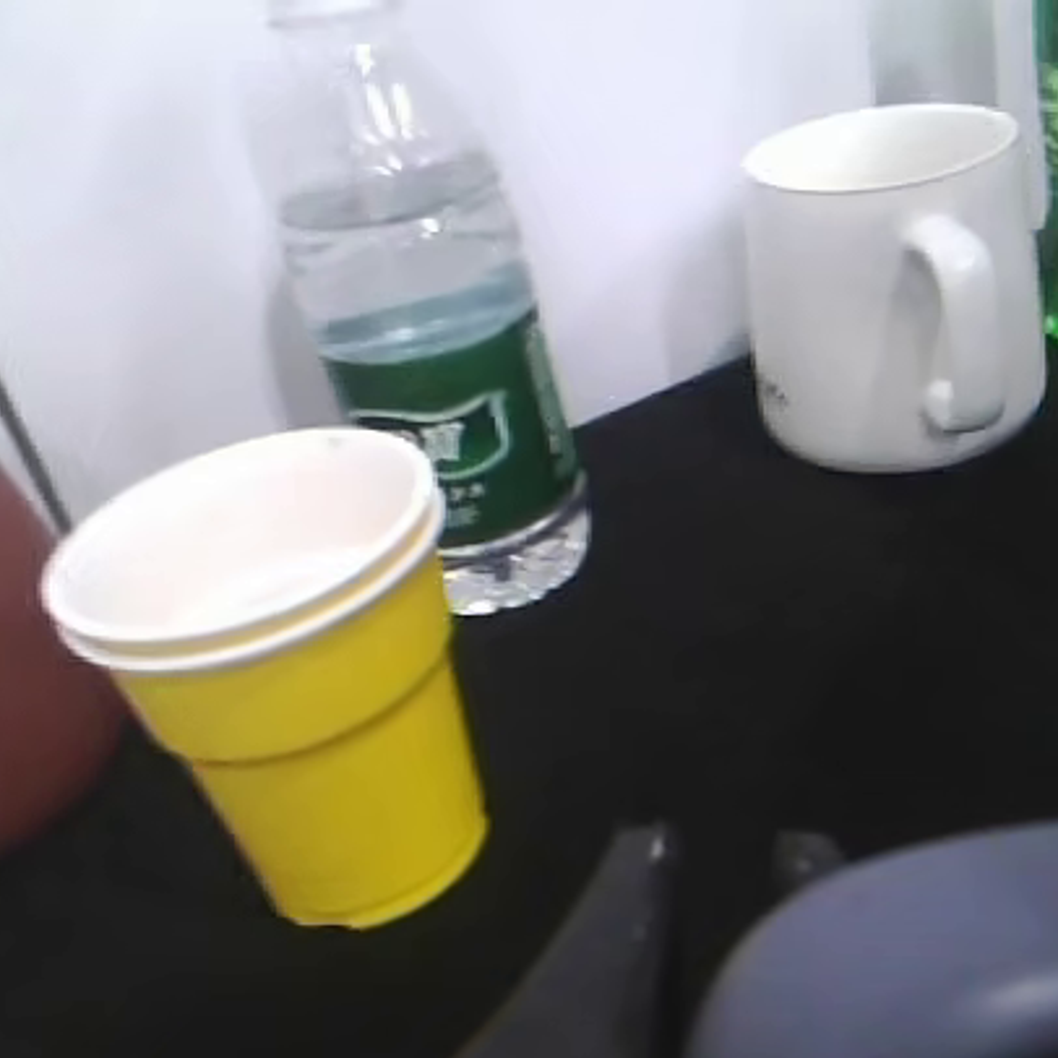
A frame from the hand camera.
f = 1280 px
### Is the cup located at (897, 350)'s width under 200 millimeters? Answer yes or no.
Yes

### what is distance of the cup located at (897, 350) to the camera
365 millimeters

